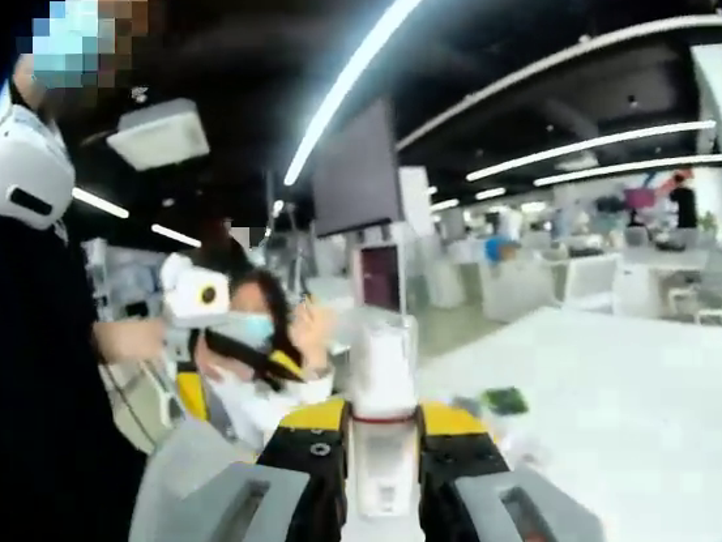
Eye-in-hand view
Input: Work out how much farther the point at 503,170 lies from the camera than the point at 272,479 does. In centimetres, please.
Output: 473.2
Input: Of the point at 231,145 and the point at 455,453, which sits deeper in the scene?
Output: point at 231,145
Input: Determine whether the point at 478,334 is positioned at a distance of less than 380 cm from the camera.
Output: yes
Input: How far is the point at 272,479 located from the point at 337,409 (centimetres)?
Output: 4.7
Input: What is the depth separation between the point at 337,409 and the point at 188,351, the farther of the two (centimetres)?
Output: 17.9
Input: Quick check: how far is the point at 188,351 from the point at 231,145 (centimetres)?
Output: 373.5
